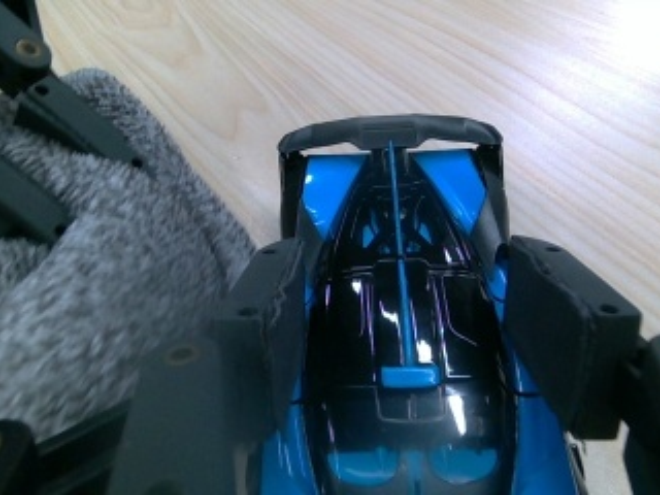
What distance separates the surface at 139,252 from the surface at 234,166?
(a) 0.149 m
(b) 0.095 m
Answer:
b
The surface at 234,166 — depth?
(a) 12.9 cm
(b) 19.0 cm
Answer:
b
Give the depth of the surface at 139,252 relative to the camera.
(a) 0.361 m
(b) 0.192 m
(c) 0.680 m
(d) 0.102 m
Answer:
d
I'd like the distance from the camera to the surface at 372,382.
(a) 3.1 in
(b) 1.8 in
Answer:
a
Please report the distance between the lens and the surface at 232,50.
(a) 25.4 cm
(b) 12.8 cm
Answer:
a
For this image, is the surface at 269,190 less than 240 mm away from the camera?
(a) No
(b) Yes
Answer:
b
